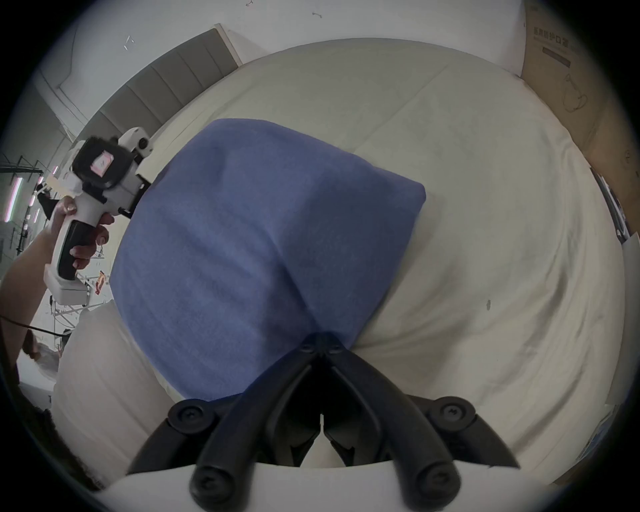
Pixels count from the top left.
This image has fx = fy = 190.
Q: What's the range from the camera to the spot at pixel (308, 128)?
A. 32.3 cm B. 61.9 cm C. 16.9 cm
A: C.
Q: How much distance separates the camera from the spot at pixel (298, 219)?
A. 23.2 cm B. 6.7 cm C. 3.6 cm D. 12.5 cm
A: D.
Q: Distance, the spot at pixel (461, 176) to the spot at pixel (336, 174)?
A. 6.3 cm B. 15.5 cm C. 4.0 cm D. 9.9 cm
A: D.
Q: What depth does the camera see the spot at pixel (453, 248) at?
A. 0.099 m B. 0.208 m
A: A.
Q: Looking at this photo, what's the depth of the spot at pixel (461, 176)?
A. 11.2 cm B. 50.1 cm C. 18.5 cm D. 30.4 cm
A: A.
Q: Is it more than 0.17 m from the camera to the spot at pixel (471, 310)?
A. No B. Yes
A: A.
